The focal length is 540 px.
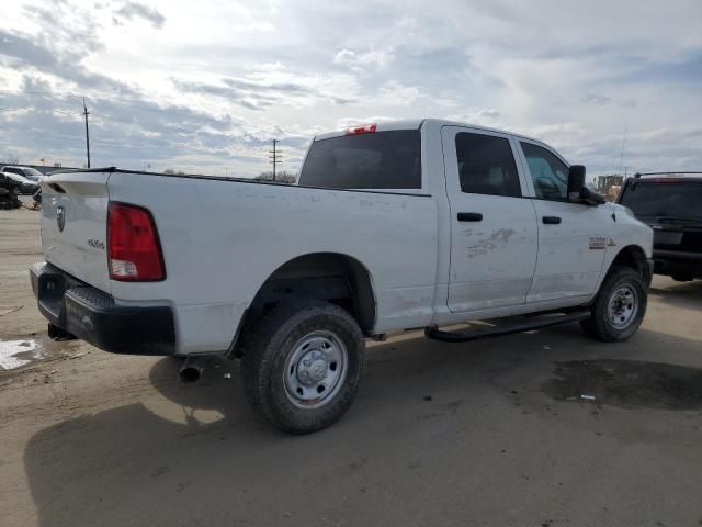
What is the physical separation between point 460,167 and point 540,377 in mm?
1938

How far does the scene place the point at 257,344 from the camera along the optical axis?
316 cm

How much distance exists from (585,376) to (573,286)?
0.89 m

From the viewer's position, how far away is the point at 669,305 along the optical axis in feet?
25.5

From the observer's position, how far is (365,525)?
8.27 ft

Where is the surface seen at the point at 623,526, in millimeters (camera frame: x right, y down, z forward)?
(1288, 1242, 2539)

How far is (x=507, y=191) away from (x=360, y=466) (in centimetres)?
257

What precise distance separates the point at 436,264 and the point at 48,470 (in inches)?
105

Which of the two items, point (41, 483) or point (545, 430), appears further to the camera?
point (545, 430)

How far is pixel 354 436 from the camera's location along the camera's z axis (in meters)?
3.43

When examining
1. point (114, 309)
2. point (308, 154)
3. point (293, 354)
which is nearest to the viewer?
point (114, 309)

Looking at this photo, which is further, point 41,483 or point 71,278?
point 71,278

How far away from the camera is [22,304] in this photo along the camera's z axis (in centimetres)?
620

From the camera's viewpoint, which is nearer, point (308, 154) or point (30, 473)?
point (30, 473)

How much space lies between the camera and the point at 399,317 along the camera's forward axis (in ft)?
12.3

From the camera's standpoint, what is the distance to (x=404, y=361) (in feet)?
16.3

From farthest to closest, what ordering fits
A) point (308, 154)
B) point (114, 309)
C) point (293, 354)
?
point (308, 154) > point (293, 354) > point (114, 309)

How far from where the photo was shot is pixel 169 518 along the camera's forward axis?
8.32 feet

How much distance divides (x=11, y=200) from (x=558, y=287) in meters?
23.2

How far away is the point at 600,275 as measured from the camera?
5.38 m

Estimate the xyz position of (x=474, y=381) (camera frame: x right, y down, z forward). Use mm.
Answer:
(1028, 983, 4477)

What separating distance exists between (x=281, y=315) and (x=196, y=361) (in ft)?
1.84

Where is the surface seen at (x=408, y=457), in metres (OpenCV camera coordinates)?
(0.34, 1.14, 3.16)
